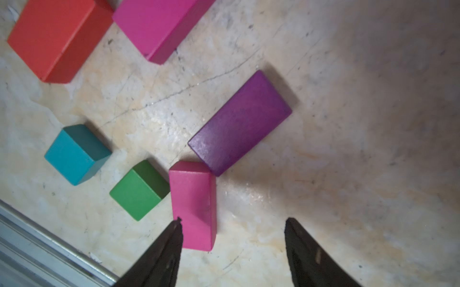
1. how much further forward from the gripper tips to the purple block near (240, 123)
about 26mm
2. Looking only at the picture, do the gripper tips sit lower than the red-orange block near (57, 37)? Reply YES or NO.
YES
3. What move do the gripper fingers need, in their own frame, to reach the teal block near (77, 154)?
108mm left, 30mm up, 33mm forward
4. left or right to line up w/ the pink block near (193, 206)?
left
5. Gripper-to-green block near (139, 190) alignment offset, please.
65mm left, 9mm up
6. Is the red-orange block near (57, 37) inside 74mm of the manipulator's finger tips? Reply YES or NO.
NO
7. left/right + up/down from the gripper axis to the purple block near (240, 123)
5mm right, 55mm up
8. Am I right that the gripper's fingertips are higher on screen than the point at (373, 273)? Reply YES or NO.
YES
